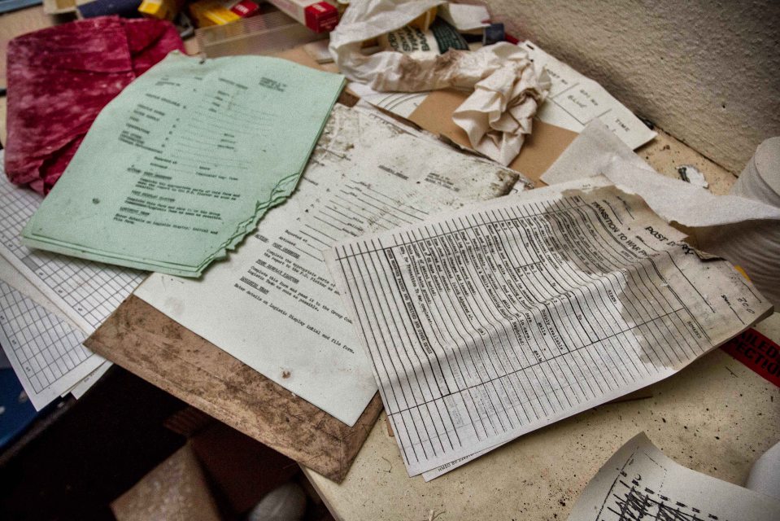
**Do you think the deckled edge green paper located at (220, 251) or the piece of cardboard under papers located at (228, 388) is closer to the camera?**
the piece of cardboard under papers

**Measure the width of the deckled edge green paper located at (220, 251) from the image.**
17.4 cm

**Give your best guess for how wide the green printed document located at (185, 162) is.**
17.0 cm

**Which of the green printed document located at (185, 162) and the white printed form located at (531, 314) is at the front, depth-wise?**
the white printed form

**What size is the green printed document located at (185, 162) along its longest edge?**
31.5 cm

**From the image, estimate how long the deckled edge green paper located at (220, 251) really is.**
28.1 cm

